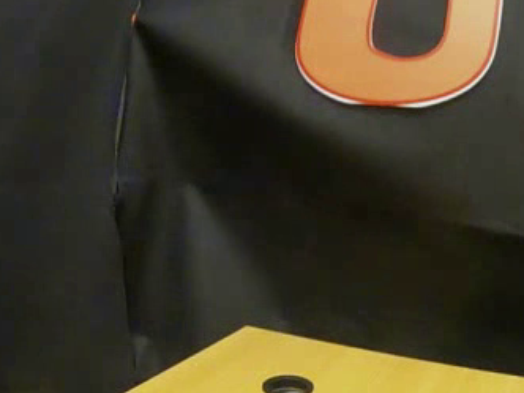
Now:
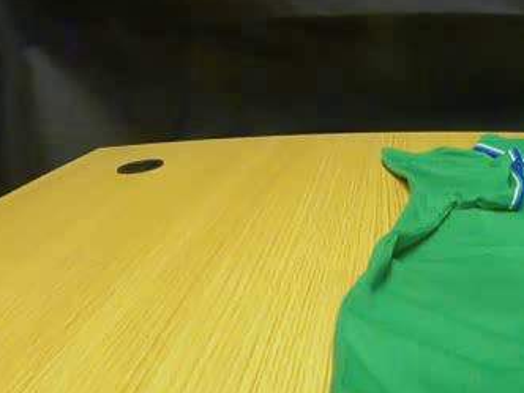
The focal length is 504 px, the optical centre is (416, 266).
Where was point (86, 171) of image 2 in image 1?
[233, 367]
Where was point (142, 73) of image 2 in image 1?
[310, 248]
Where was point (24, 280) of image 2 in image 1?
out of view
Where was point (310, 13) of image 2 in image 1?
[499, 227]
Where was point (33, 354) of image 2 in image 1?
out of view
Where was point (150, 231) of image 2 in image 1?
out of view
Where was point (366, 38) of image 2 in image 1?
out of view
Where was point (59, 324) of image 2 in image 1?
out of view
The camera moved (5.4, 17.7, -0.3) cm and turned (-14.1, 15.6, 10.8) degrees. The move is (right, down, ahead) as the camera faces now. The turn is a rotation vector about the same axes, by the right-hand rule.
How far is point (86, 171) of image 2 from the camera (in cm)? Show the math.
In image 1: (233, 367)
Lens distortion: too large to triangulate
Estimated depth ≈ 50.9 cm
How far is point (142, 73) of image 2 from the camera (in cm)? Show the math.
In image 1: (310, 248)
Lens distortion: too large to triangulate
Estimated depth ≈ 61.9 cm
